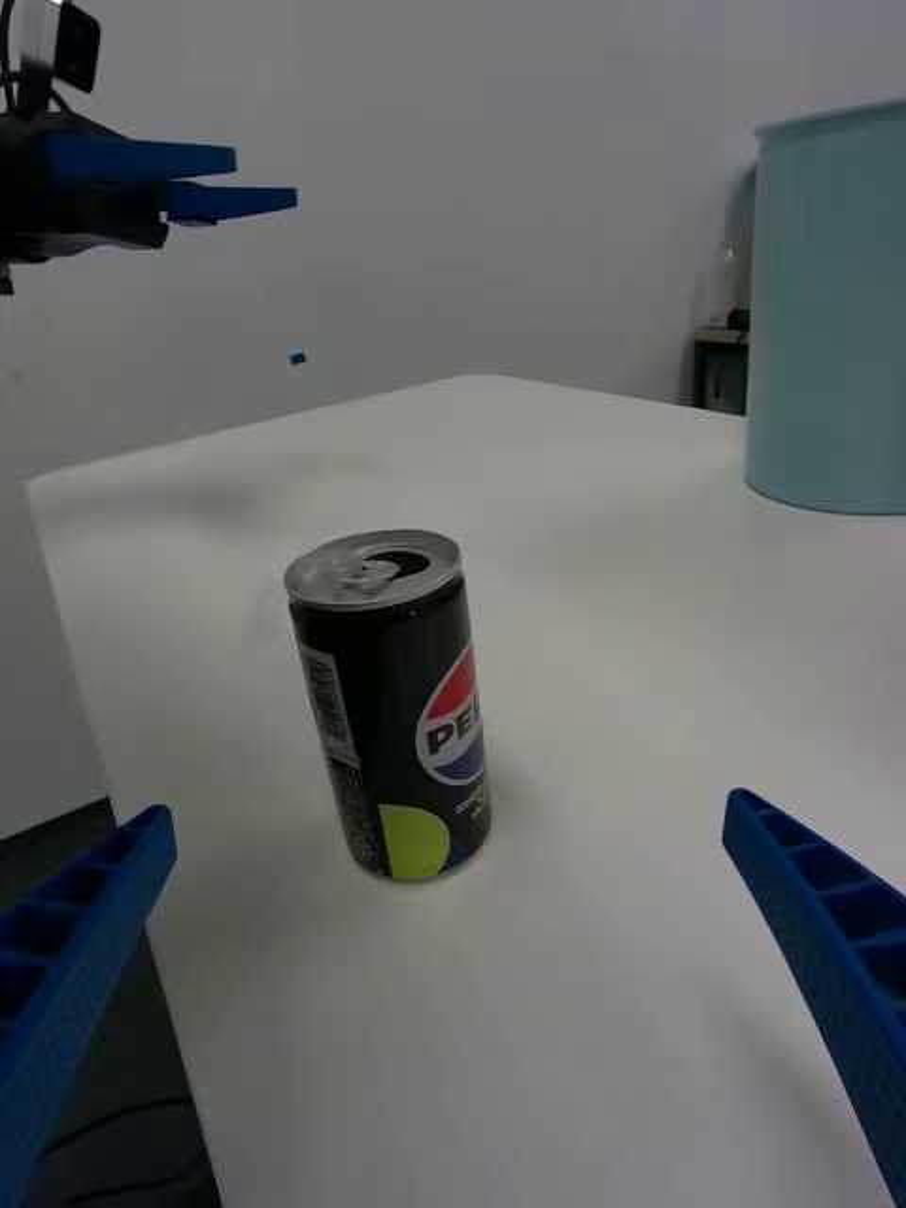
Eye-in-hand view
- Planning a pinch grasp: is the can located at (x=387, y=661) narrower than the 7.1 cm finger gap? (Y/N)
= Y.
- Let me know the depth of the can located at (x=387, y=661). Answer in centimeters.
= 20
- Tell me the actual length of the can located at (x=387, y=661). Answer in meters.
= 0.11
